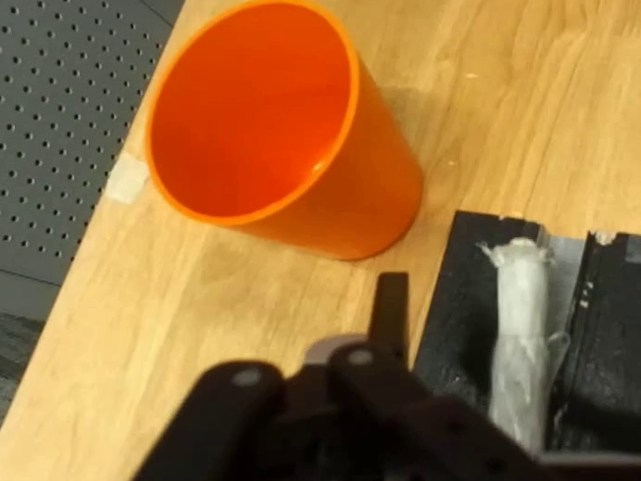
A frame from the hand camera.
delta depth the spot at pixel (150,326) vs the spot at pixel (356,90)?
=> Estimated 12.6 centimeters.
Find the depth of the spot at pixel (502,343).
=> It's roughly 18.1 centimeters from the lens.
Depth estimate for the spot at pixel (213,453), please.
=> 9.8 centimeters or so.
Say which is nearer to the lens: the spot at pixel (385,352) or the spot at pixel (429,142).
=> It looks like the spot at pixel (385,352) is nearer.
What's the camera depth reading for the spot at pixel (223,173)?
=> Roughly 24.9 centimeters.
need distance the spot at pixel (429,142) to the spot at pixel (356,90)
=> Around 9.1 centimeters, point to point.
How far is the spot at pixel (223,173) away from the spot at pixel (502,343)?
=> I'd say 11.9 centimeters.
